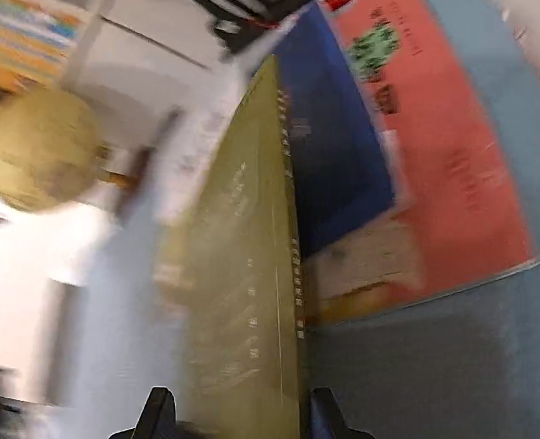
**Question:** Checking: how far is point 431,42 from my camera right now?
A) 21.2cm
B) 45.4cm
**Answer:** A)

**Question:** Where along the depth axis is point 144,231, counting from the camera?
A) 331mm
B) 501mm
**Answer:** B)

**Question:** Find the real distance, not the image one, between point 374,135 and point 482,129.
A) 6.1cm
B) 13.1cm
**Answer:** A)

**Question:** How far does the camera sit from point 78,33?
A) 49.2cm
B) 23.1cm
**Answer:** A)

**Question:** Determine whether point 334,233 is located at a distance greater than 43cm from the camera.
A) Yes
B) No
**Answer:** B)

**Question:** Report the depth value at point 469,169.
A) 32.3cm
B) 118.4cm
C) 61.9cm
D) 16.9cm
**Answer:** D)

